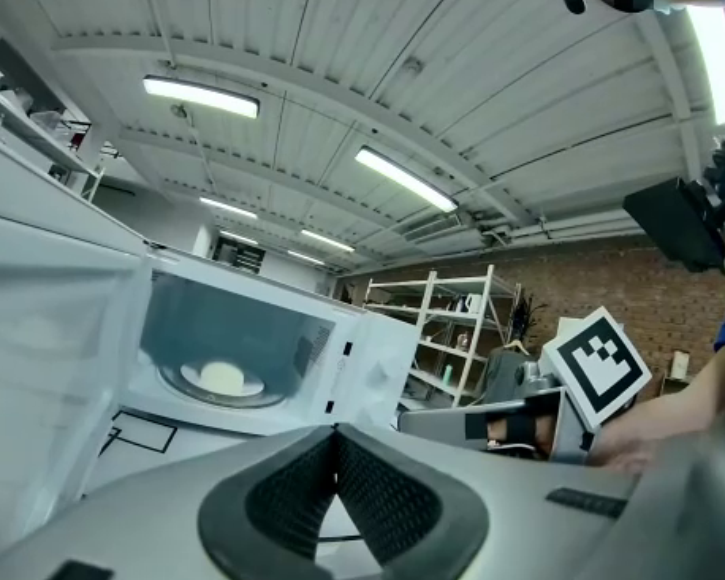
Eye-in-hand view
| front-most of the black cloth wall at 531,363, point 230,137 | Not visible |
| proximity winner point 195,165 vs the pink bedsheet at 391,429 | Not visible |
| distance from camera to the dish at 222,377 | 0.34 m |
